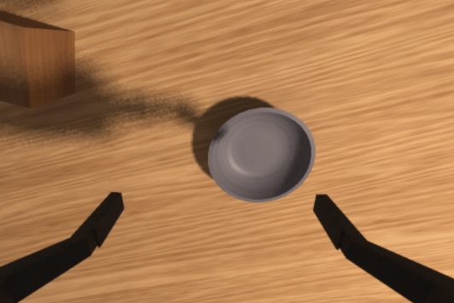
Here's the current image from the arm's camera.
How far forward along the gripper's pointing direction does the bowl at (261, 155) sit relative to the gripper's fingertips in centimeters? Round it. 8
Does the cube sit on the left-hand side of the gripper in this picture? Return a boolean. True
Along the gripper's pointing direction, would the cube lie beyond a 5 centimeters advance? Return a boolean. False
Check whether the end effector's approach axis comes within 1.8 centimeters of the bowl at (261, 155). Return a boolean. False
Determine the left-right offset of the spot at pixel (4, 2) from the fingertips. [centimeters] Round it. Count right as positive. -14
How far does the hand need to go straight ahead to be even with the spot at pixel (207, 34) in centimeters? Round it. 8
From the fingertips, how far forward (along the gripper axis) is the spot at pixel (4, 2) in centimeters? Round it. 8
